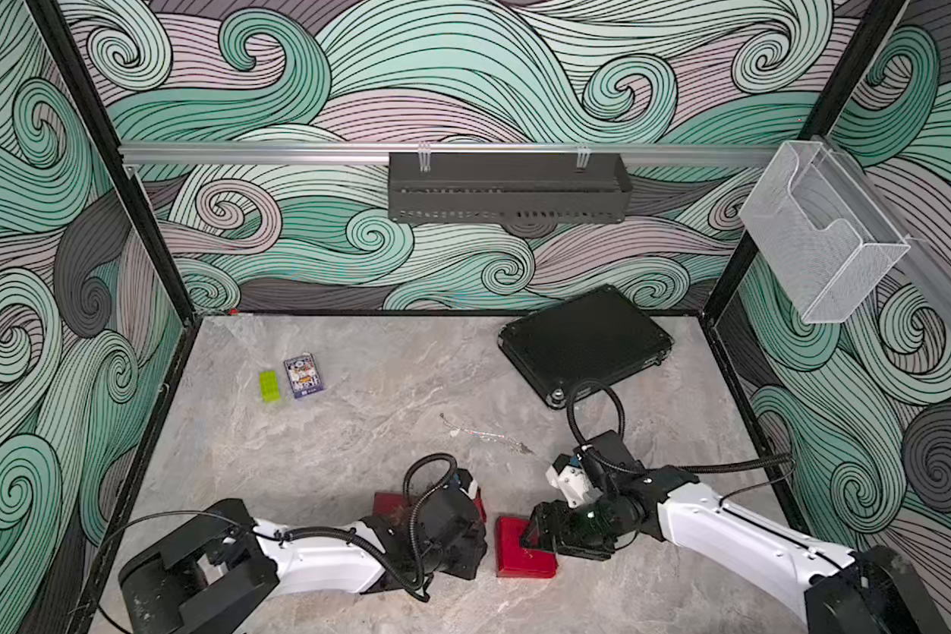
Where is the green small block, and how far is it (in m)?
(270, 388), 1.087 m
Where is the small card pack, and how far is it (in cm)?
(303, 375), 110.4 cm
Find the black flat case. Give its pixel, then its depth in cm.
(569, 364), 108.4 cm
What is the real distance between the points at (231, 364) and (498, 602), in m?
0.697
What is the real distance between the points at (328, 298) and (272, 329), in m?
0.140
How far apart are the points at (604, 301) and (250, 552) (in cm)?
93.1
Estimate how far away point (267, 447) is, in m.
1.020
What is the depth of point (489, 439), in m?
1.027
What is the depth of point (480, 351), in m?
1.175
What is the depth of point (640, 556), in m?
0.887
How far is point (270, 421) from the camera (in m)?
1.055
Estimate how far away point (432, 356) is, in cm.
116.1
